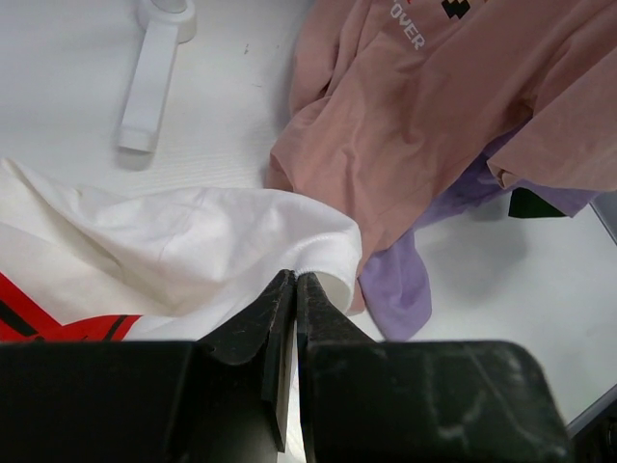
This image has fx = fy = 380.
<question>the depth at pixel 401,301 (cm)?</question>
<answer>36.0</answer>
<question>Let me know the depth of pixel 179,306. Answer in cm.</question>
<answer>25.5</answer>
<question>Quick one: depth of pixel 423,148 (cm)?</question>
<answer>41.3</answer>
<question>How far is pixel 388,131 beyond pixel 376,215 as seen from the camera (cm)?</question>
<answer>5.3</answer>
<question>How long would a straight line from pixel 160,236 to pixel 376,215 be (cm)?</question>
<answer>18.8</answer>
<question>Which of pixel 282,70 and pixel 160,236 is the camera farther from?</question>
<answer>pixel 282,70</answer>
